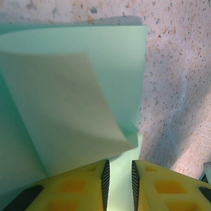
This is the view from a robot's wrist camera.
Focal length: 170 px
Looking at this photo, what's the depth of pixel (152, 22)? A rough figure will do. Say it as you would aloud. Three inches
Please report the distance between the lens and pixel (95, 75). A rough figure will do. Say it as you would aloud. Three inches
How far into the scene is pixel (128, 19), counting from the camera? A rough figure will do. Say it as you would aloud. Three inches
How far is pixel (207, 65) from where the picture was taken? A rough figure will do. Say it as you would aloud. Six inches
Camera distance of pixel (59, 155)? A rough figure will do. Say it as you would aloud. Three inches
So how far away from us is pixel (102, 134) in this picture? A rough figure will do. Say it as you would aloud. Three inches
